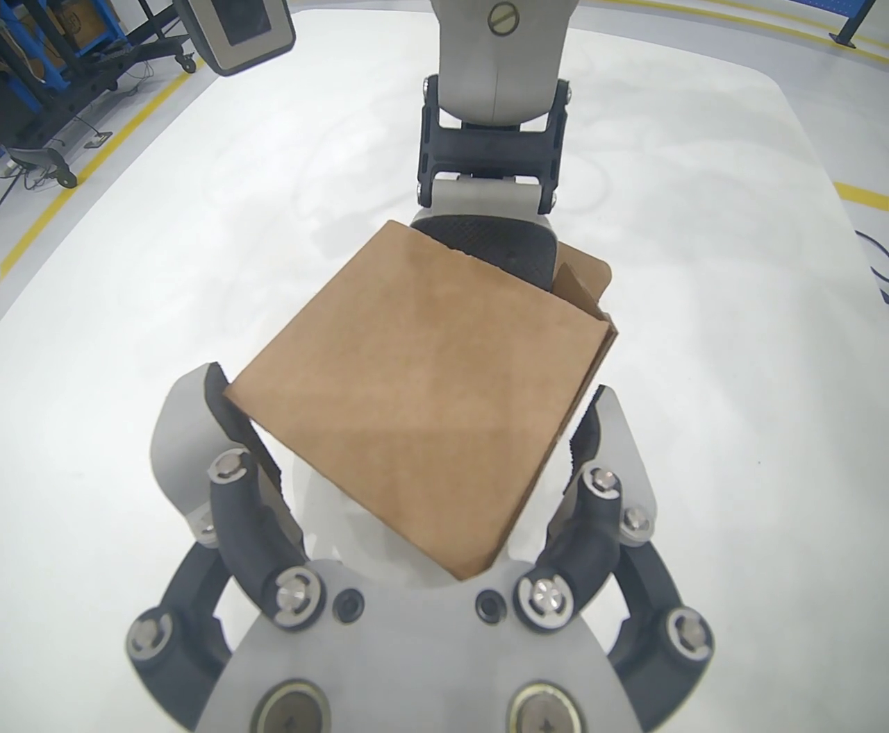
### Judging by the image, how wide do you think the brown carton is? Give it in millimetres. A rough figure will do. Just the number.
84

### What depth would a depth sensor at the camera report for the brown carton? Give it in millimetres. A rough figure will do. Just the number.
94

